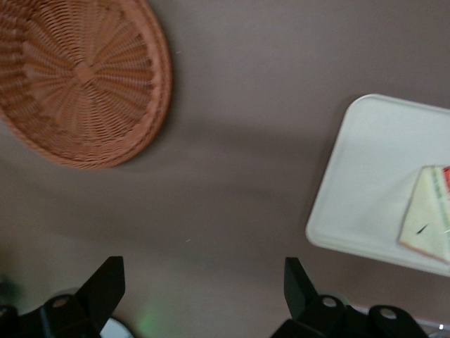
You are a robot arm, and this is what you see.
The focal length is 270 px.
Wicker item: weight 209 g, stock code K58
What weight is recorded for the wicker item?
The recorded weight of the wicker item is 209 g.

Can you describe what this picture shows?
A round brown woven basket and a white tray with a pale item on it sit on a greyish surface, with two black gripper fingers at the bottom.

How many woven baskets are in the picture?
One

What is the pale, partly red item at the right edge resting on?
The pale item with a bit of red is on the white tray.

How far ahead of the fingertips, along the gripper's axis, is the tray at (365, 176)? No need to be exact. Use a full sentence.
The fingertips would come level with the tray at (365, 176) after a forward move of 282 millimetres.

